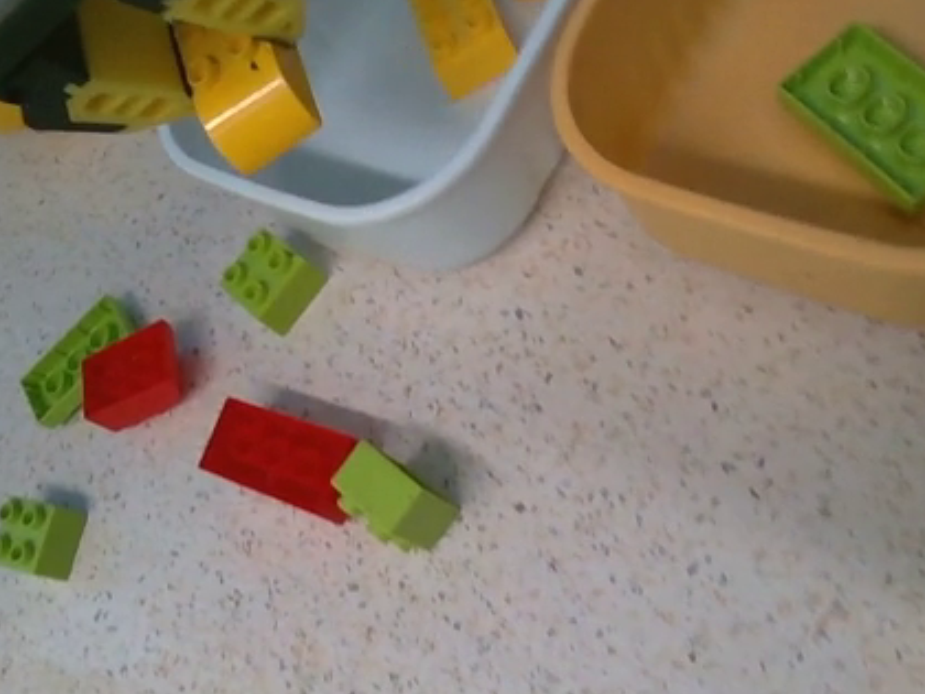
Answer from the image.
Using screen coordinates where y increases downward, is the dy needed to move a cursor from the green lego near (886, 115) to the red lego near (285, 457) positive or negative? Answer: positive
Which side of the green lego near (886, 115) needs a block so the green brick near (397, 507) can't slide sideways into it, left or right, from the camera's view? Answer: left
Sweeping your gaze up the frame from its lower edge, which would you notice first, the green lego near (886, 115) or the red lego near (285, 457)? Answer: the red lego
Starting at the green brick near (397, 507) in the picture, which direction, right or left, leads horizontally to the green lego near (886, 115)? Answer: right
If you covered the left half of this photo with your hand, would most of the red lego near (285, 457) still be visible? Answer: no
